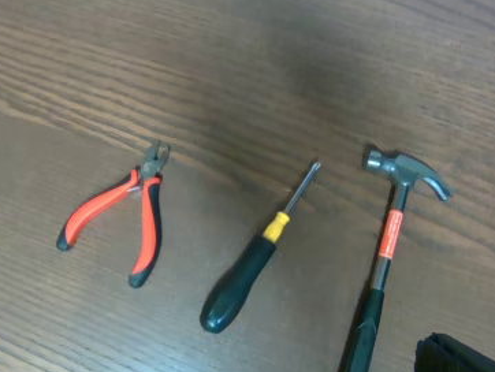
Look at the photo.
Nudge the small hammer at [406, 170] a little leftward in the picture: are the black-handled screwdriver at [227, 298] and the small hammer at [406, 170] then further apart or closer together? closer together
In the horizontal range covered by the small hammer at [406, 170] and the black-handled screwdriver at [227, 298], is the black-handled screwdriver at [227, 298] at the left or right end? left
